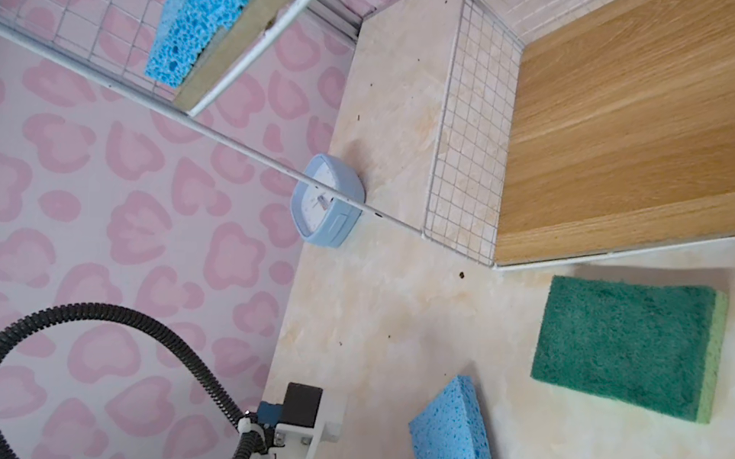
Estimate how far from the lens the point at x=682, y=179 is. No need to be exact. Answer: 0.28 metres
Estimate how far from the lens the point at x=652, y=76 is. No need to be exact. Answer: 0.33 metres
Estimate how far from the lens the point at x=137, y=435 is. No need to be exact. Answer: 0.73 metres
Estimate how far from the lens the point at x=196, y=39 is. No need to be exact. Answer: 0.25 metres
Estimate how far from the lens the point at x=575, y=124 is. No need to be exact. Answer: 0.38 metres
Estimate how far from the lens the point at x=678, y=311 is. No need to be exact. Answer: 0.25 metres
